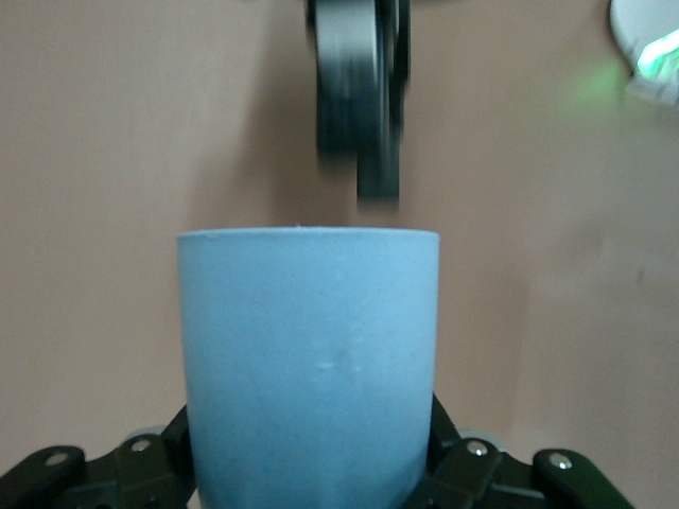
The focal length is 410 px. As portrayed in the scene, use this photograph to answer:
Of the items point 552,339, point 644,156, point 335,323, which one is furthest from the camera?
point 644,156

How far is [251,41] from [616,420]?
2.067 ft

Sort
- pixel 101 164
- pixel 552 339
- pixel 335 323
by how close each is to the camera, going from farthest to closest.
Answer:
pixel 552 339 → pixel 101 164 → pixel 335 323

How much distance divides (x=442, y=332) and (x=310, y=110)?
0.923ft

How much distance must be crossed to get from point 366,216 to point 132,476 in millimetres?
369

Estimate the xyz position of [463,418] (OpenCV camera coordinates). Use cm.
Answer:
(13.4, 17.8, 45.7)

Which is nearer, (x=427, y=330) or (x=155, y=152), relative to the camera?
(x=427, y=330)

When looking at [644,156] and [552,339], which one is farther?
[644,156]

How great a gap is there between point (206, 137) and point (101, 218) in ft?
0.401

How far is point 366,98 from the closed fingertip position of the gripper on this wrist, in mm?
173

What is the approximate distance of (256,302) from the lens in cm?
8.6

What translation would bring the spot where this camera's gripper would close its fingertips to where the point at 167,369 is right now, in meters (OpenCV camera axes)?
(-0.149, 0.038, 0.206)

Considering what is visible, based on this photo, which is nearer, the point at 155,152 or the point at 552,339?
the point at 155,152

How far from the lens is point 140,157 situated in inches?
14.95

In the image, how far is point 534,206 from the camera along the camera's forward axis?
0.514 meters

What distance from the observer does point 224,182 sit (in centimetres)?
40.1

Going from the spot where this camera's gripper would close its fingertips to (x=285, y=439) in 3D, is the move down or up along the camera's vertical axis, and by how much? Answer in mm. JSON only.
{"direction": "up", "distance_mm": 22}

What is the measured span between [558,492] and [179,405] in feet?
1.149

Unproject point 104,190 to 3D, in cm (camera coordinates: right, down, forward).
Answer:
(-21.5, -6.2, 36.8)

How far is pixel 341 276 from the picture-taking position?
85mm

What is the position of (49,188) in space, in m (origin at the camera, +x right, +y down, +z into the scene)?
(-0.256, -0.062, 0.355)

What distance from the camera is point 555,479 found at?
96 millimetres

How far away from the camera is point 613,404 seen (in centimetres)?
52.5

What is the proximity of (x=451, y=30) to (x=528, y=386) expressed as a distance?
0.443 m

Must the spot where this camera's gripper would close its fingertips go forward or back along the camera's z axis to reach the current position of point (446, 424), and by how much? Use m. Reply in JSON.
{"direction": "back", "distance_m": 0.040}

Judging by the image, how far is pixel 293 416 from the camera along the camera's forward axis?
3.55 inches

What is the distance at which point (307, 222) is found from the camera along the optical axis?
0.423 meters
